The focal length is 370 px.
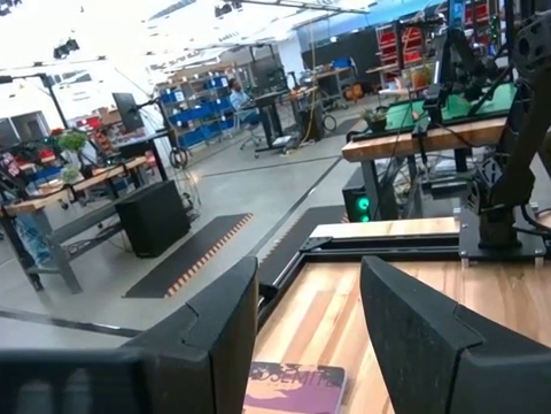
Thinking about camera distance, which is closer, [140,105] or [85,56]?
[140,105]

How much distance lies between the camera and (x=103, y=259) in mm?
3612

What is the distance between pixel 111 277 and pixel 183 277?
769mm

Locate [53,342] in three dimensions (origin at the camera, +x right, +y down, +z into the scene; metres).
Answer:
(-1.452, 0.882, 2.418)

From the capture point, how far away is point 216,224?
3.650 metres

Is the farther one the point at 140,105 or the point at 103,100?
the point at 103,100

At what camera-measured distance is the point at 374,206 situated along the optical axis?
1.901 metres

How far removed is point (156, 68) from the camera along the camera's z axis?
5519 millimetres

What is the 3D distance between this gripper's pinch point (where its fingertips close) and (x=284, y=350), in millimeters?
490

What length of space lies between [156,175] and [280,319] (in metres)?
4.076

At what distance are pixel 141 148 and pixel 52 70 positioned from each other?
1.979 meters

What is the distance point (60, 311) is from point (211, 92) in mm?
3845

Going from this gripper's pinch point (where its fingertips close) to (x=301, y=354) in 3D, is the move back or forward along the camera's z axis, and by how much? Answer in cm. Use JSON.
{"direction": "forward", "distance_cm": 43.2}

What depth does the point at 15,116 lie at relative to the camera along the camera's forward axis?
160.42 inches

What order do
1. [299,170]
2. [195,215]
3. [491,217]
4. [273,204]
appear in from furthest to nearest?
1. [299,170]
2. [195,215]
3. [273,204]
4. [491,217]

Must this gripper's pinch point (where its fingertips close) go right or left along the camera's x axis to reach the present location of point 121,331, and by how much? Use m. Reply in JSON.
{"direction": "left", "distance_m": 0.979}

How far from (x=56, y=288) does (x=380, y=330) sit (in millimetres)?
3782

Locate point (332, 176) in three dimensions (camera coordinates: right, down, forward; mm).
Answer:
(613, -328, 4018)

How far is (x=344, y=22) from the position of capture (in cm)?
507.5

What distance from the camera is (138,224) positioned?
3.285 meters

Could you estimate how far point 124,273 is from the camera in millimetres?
3179

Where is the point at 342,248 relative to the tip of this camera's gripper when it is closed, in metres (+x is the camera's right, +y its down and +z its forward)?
(0.129, 0.068, 0.669)

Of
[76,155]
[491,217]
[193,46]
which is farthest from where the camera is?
[193,46]

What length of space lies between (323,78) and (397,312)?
5.613 metres

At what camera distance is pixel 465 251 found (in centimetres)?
63.2

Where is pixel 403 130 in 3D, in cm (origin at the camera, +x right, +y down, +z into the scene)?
(57.9, -34.5, 167.4)
